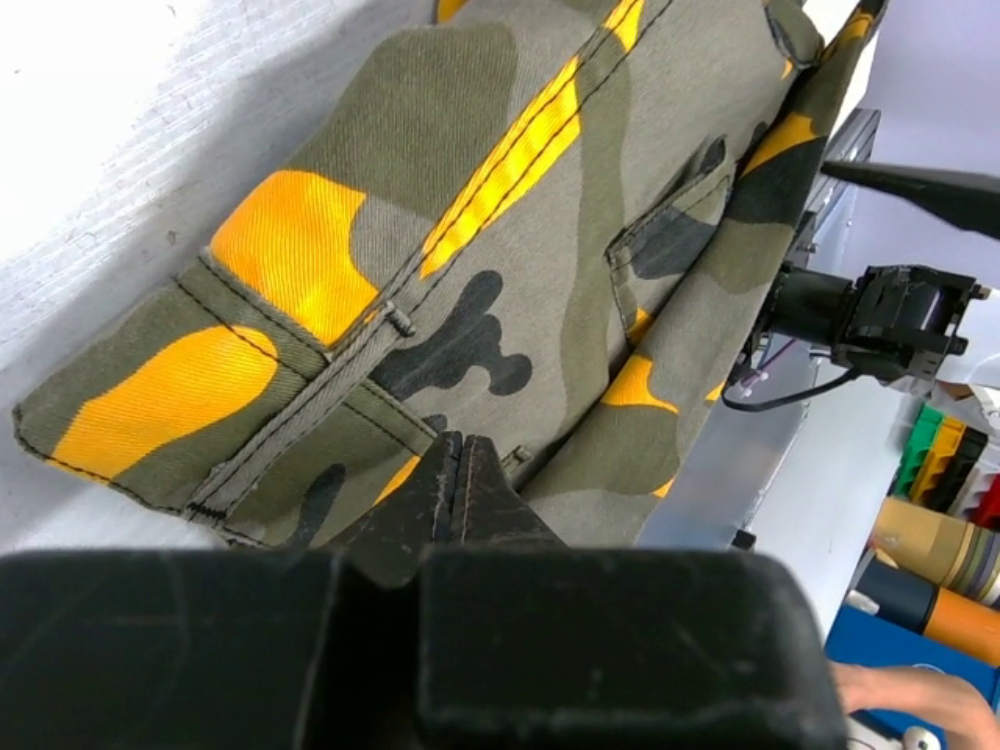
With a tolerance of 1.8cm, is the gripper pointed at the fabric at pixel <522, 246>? no
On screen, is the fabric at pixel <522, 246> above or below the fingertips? above
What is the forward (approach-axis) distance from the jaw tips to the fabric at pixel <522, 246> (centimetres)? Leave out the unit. 3.3
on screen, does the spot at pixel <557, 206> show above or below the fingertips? above
